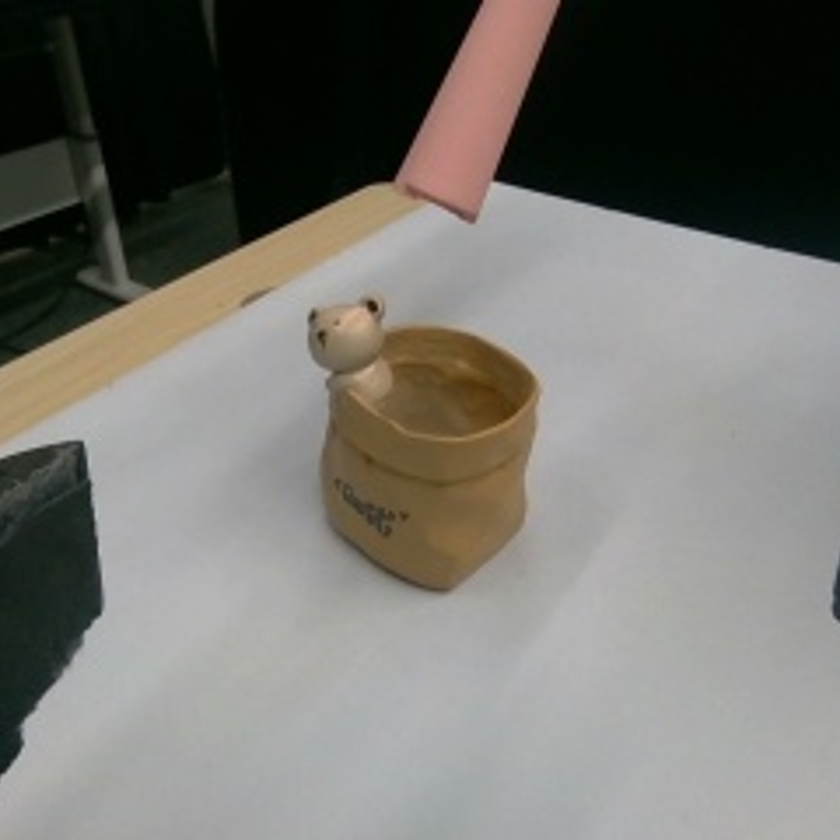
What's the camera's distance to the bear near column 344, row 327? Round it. Estimated at 27 cm.
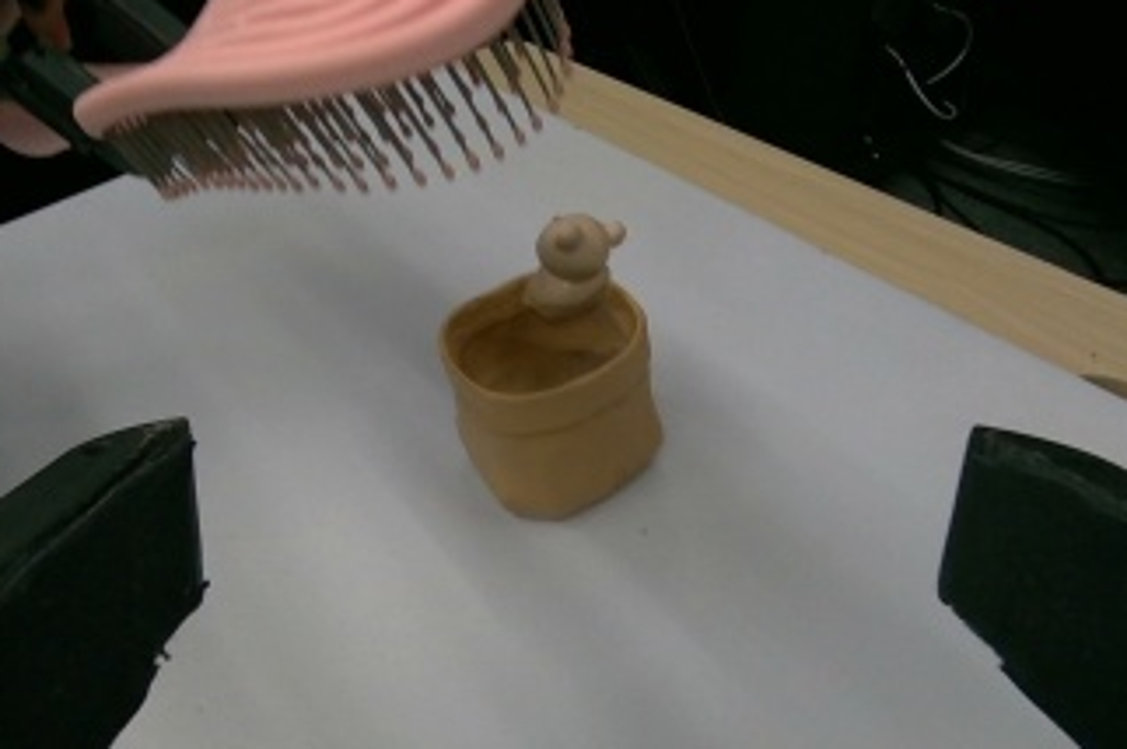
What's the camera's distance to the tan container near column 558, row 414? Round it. Estimated at 27 cm.
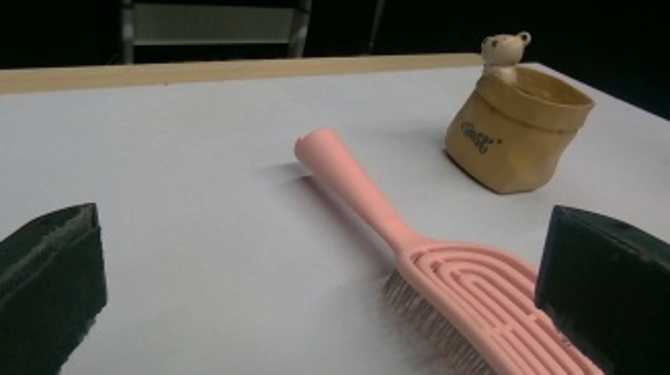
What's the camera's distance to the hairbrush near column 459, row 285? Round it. Estimated at 20 cm.
